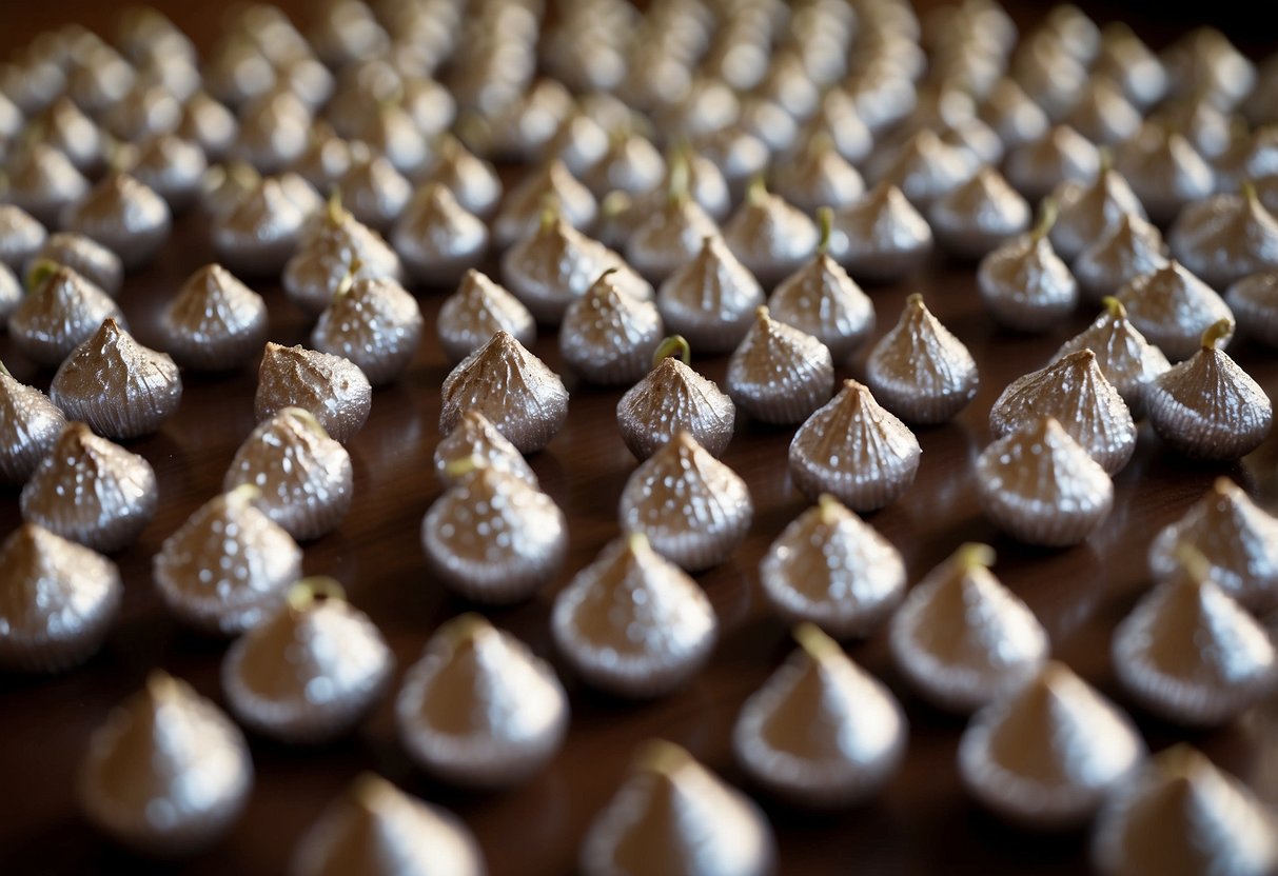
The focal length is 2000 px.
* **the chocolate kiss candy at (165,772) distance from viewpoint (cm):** 25.3
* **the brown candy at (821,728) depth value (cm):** 25.7
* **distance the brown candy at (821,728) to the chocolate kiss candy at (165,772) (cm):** 8.4
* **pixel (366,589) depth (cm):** 30.6
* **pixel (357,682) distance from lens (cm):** 27.0
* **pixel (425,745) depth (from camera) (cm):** 26.1
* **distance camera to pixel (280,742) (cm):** 27.3
